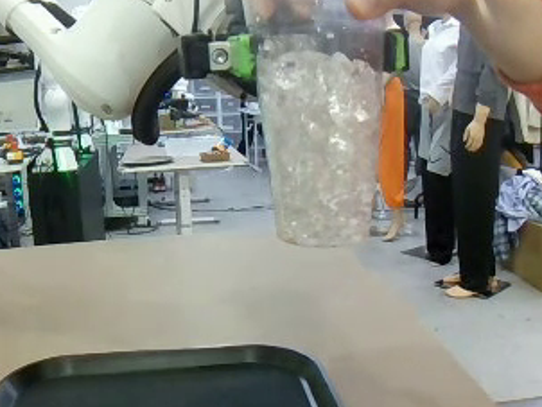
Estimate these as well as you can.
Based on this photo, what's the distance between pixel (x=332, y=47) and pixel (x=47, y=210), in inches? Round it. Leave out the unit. 105
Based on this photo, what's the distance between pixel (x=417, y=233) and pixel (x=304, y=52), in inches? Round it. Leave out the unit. 161
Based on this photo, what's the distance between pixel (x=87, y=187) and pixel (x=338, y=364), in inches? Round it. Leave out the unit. 106
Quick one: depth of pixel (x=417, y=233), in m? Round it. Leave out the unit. 4.31
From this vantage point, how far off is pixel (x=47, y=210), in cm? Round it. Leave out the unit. 281
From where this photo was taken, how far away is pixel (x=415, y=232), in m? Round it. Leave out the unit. 4.38
